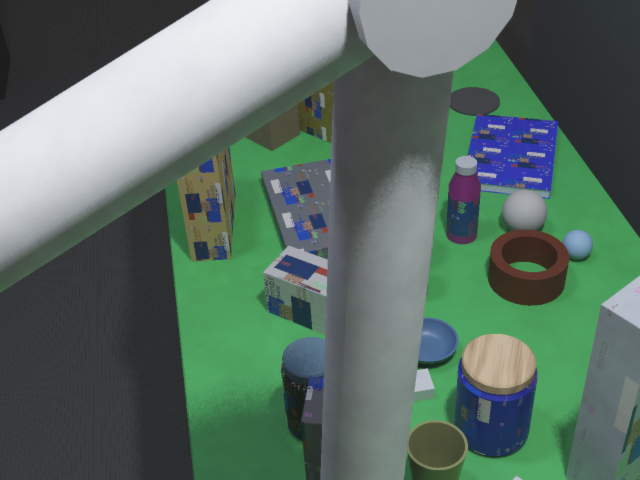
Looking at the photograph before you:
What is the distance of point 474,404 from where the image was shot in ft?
3.352

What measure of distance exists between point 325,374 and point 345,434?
5.0 cm

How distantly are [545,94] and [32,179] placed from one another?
173.1 cm

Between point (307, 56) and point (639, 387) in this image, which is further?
point (639, 387)

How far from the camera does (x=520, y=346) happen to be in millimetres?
1035

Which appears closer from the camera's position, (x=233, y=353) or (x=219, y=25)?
(x=219, y=25)

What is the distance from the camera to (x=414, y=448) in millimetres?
1018

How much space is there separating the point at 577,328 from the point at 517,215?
199mm

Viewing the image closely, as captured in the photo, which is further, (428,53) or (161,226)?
(161,226)

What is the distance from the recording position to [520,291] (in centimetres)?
124.6

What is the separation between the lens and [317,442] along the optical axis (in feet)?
3.016

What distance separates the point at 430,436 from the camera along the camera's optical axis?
3.360 ft

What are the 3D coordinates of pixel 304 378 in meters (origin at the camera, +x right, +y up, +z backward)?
(-0.017, -0.154, -1.024)

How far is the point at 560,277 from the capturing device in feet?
4.080

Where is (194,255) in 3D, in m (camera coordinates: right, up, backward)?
(-0.185, -0.023, -1.356)

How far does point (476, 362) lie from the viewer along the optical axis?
1.020 meters

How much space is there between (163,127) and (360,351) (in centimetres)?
25.5
